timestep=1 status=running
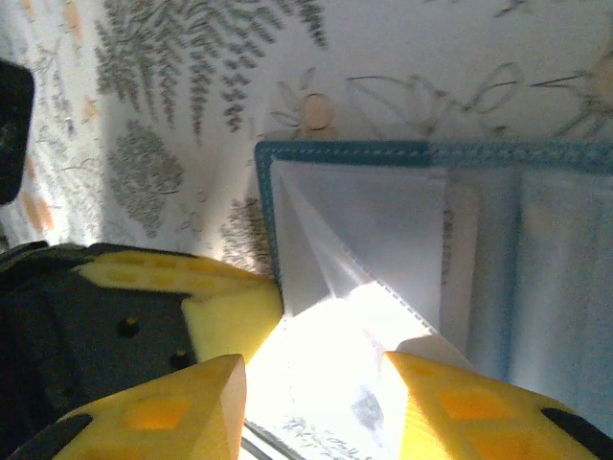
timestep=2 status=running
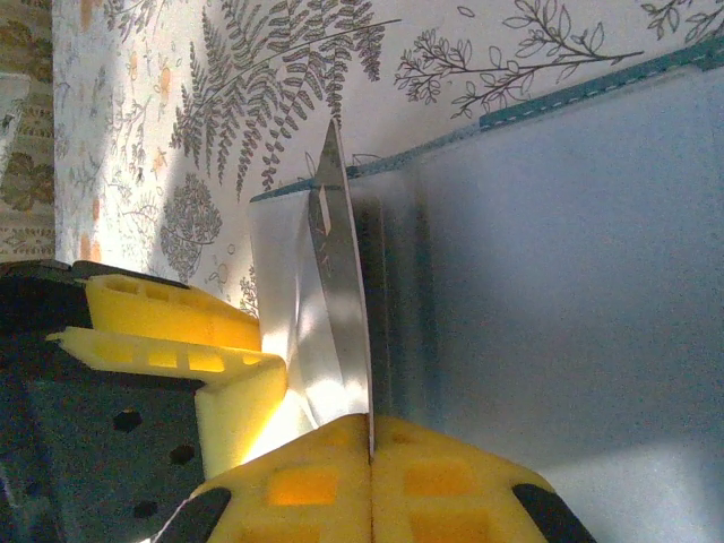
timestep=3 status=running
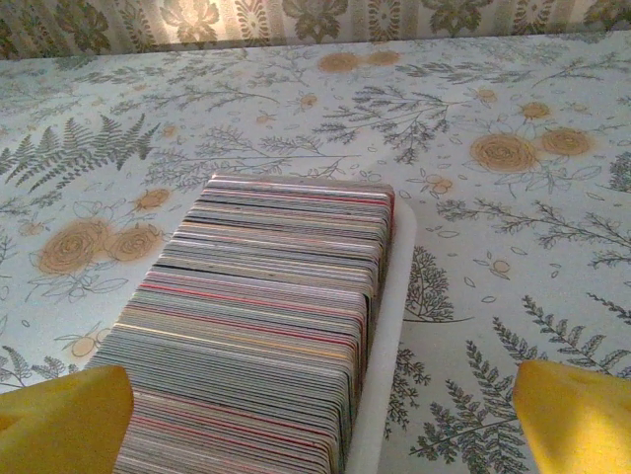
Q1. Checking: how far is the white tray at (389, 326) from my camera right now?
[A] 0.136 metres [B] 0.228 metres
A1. A

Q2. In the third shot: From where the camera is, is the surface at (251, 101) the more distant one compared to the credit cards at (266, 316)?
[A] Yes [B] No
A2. A

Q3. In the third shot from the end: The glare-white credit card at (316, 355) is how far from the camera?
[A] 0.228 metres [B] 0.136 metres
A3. B

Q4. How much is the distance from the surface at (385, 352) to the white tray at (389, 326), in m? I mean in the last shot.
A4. 0.010 metres.

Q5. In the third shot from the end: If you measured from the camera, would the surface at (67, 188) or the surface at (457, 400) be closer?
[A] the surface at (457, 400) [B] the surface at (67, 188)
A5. A

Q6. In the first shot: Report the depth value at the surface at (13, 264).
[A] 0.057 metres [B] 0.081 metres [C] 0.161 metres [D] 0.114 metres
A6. D

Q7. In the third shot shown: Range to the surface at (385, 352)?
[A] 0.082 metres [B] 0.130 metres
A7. B

